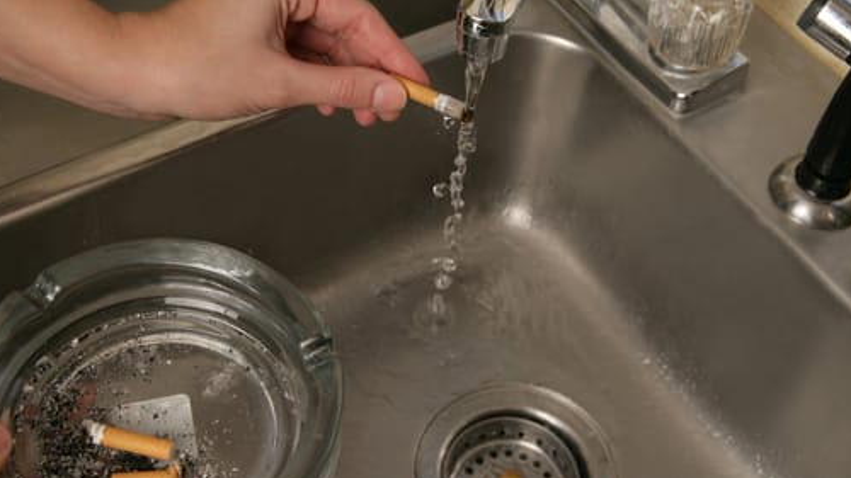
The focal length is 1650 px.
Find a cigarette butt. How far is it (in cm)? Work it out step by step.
Pixel: (130, 441)
Edge pixels: (84, 426), (174, 451)
Apparent span = sqrt((174 - 84)^2 + (451 - 426)^2) = 93 px
True span ≈ 4.5 cm
Distance = focal length * true span / apparent span = 1650 * 4.5 / 93 = 79.8 cm
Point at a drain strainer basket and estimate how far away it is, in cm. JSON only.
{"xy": [516, 475], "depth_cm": 88.3}
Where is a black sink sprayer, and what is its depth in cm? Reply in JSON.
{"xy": [846, 108], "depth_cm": 79.5}
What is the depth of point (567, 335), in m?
0.956
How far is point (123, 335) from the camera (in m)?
0.849
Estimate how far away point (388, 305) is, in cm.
97.1
